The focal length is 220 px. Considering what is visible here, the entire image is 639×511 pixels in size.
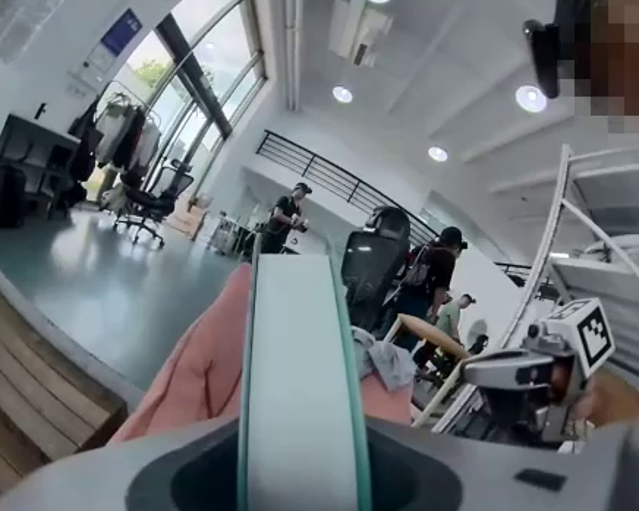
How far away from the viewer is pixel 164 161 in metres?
3.393

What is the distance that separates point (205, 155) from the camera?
4.668m

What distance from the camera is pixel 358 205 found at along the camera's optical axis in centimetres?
681.7

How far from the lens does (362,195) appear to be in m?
6.834

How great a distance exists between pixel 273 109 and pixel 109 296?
269.10 inches

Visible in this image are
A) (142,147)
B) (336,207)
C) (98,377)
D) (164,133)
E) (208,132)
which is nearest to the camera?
(98,377)

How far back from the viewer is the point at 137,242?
6.829ft

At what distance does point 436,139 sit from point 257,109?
204.33 inches

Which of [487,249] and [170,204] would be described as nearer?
[170,204]

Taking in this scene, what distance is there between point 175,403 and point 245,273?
370 millimetres

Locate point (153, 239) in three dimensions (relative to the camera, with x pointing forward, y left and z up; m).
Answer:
(2.570, 2.251, 0.317)

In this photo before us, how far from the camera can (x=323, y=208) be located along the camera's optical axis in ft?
21.970

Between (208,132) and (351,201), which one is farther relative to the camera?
(351,201)

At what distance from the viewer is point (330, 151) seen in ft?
21.968

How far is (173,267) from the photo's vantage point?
207.0 cm

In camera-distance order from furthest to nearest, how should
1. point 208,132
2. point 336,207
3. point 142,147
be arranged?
point 336,207, point 208,132, point 142,147

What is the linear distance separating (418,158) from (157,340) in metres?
8.059

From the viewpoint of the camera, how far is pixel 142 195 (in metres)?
2.173

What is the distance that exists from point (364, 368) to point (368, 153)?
7.273m

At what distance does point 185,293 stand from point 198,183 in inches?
167.05

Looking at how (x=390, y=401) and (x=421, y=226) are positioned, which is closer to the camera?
(x=390, y=401)

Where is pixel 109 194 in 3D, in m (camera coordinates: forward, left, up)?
(2.134, 2.625, 0.947)

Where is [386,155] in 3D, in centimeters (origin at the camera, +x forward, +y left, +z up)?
(686.4, -209.7, 315.5)
